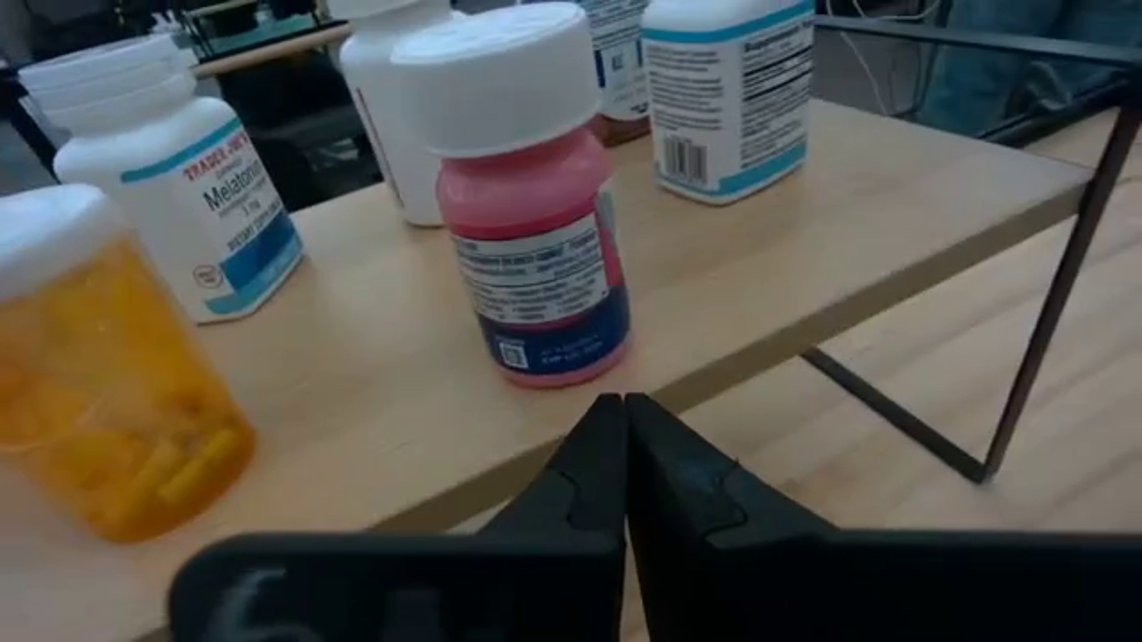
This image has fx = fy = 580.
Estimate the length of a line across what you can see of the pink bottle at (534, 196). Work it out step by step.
True size: about 3.5 cm
Opposite edges: (444, 217), (607, 180)
Size in pixels = sqrt((607 - 444)^2 + (217 - 180)^2) = 167 px
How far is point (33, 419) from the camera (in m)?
0.102
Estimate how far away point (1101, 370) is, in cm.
29.3
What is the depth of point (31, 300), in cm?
9.6
